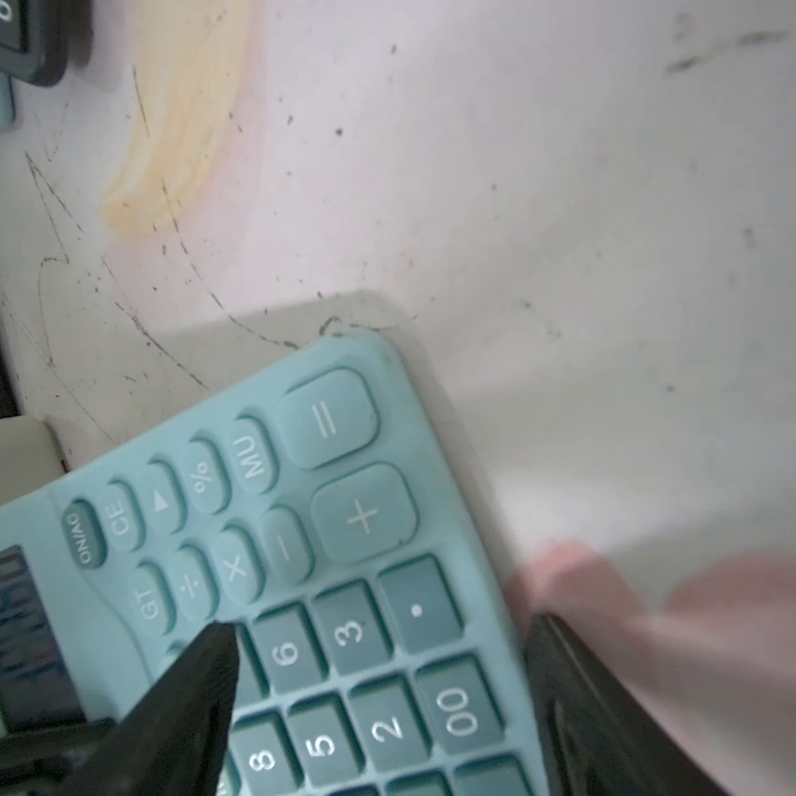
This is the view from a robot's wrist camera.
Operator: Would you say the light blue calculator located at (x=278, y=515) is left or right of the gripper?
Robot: Left.
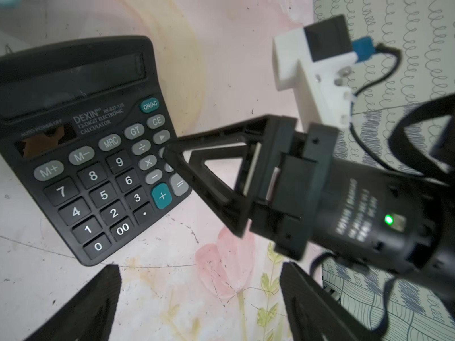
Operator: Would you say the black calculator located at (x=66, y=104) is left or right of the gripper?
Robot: Left.
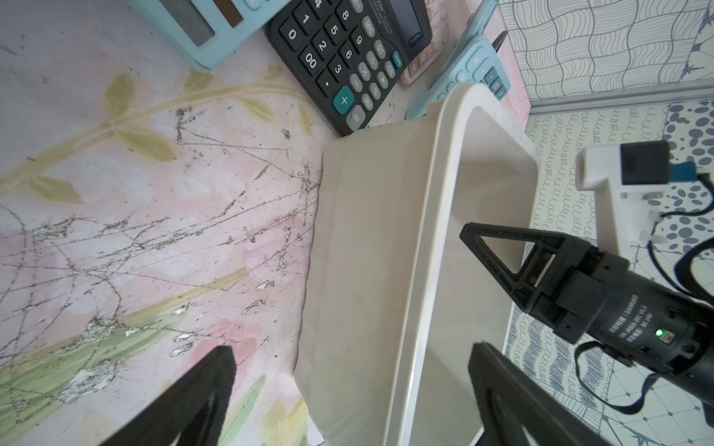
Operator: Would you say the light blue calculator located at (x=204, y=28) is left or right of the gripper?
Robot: Left.
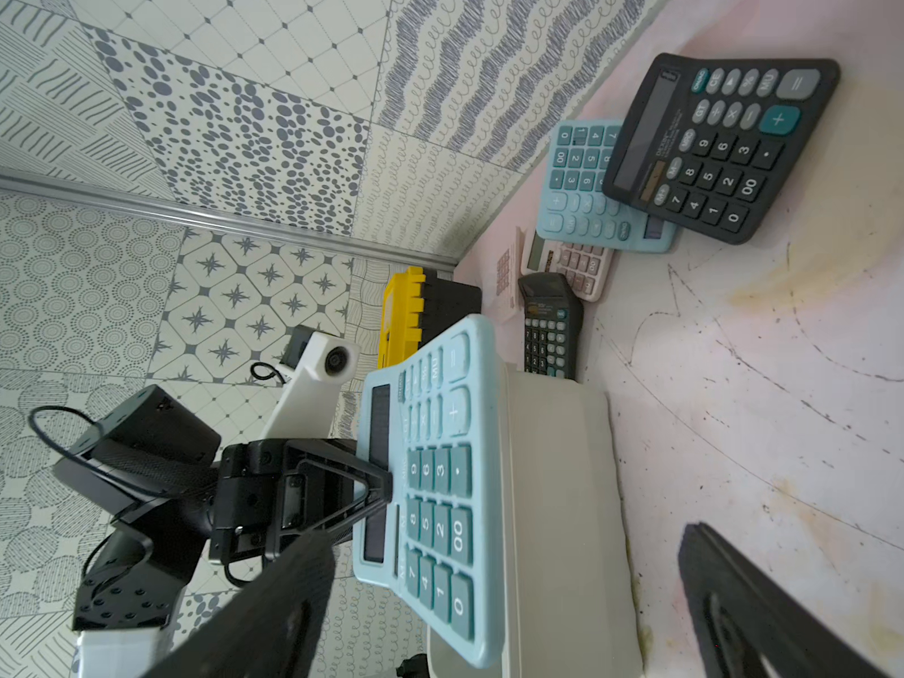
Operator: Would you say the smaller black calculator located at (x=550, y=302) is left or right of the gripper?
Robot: Right.
